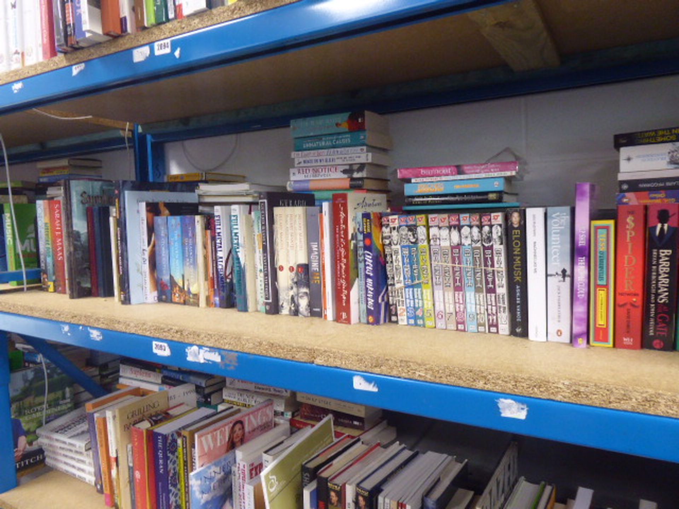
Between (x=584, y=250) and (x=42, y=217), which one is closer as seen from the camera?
(x=584, y=250)

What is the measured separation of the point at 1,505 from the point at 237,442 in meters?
0.66

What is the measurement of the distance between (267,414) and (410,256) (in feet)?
1.72

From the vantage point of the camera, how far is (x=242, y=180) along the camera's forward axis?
1419 mm

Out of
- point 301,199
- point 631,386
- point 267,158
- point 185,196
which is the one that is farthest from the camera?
point 267,158

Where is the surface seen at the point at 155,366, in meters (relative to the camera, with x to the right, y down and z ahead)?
(-0.51, 0.31, 1.35)

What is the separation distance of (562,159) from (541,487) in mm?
624

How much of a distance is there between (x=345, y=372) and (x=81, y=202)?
81 cm

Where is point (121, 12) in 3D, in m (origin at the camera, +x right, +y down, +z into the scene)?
(-0.38, -0.42, 0.84)

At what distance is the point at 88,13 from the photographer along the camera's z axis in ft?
2.76

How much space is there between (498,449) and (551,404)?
573mm

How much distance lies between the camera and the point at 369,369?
62 centimetres

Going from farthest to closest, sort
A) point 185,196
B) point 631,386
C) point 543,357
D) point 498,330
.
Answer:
point 185,196, point 498,330, point 543,357, point 631,386

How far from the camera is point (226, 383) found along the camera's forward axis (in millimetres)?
1243

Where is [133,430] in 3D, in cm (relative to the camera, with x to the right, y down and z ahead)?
(-44, 37, 102)

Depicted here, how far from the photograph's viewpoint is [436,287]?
29.3 inches

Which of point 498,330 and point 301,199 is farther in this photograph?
point 301,199

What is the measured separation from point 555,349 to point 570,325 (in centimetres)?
5

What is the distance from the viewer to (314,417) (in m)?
1.09

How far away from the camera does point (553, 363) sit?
565 millimetres

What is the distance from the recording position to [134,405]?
1078 millimetres

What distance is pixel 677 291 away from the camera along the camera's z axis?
0.58 m

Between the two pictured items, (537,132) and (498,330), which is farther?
(537,132)
